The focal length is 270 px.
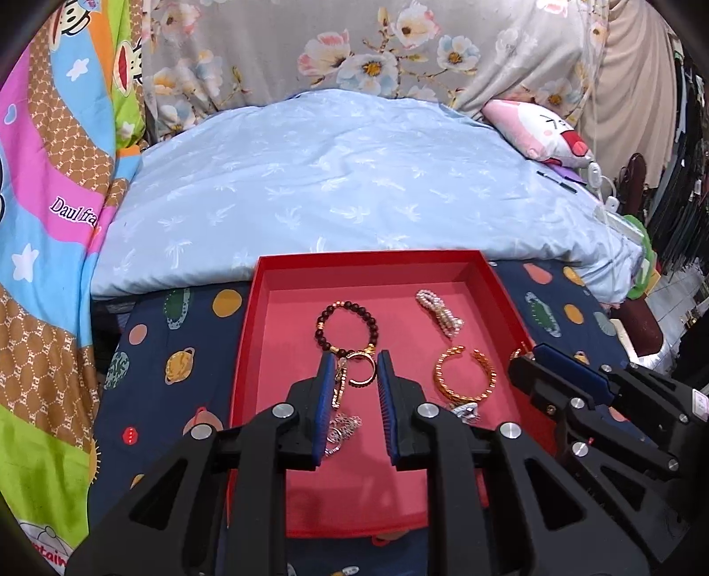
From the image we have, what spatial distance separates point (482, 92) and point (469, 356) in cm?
103.0

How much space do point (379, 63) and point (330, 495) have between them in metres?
1.089

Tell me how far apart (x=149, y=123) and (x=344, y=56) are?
2.266 ft

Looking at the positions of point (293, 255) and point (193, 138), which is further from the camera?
point (193, 138)

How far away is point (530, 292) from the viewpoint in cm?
30.6

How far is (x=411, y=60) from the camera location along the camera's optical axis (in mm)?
694

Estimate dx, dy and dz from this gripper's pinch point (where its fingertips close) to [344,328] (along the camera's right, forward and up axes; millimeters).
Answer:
(-9, 134, -5)

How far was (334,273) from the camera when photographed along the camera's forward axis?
0.284 metres

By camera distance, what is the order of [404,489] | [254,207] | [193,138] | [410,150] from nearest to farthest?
[404,489] → [254,207] → [410,150] → [193,138]

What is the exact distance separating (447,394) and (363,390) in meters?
0.073

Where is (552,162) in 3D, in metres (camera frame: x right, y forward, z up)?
(0.670, 0.668, 0.424)

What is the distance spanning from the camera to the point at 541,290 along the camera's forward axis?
12.17 inches

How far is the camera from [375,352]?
0.813 feet

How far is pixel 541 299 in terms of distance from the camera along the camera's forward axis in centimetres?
29.9

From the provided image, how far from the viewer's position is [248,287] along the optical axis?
11.61 inches

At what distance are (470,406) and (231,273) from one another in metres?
0.268

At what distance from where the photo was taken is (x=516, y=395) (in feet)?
0.680

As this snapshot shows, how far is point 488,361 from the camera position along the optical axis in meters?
0.232

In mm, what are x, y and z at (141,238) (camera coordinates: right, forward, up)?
(-300, 294, 70)

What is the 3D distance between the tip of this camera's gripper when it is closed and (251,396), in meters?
0.119

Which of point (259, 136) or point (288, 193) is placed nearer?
point (288, 193)

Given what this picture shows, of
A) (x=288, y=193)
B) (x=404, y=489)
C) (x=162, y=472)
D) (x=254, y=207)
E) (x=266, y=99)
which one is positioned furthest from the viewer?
(x=266, y=99)

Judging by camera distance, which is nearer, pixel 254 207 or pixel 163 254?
pixel 163 254

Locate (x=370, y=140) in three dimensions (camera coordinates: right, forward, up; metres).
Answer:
(0.037, 0.572, 0.344)

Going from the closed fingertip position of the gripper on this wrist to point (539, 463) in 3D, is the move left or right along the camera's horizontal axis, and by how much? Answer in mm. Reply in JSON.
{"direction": "right", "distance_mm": 49}

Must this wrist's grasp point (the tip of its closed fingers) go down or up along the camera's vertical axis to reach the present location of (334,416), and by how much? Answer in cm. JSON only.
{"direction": "down", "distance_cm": 6.9}
